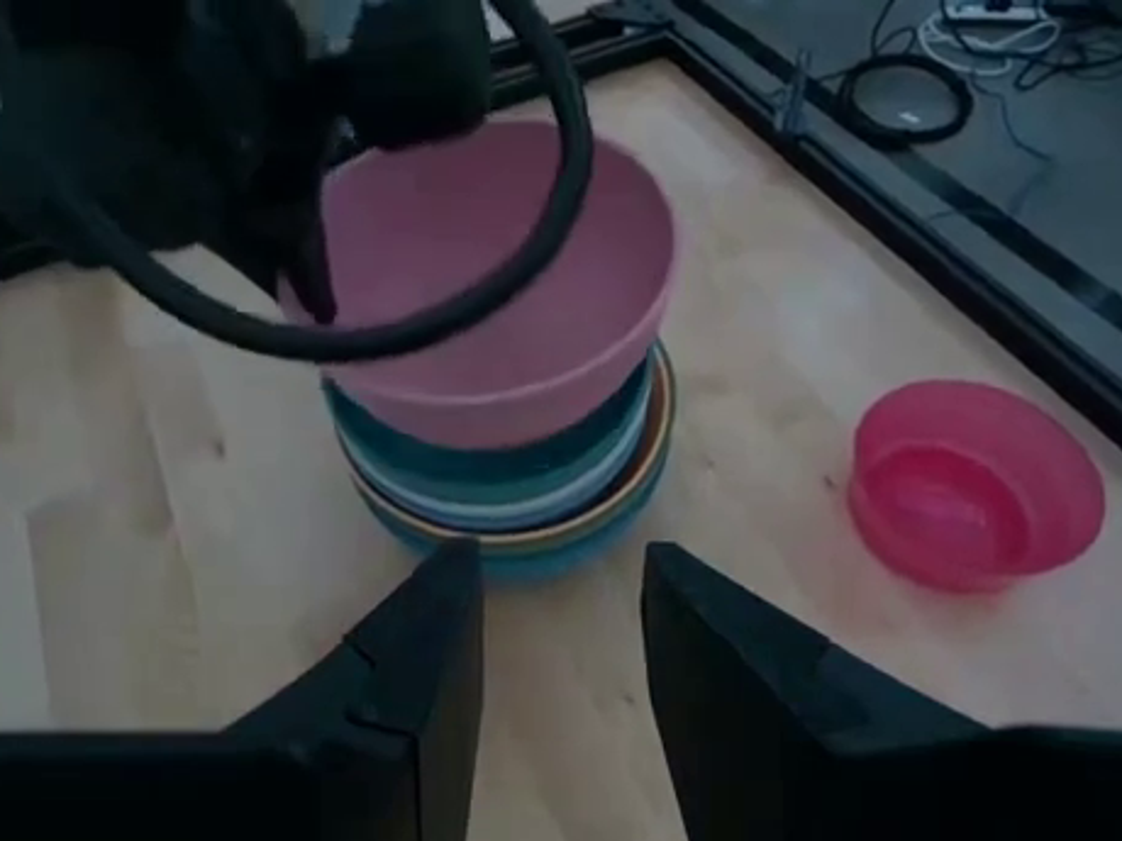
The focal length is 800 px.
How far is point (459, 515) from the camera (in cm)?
34.4
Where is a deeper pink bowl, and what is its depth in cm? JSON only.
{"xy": [976, 486], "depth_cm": 44.6}
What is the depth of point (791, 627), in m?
0.08
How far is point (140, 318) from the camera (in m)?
0.58
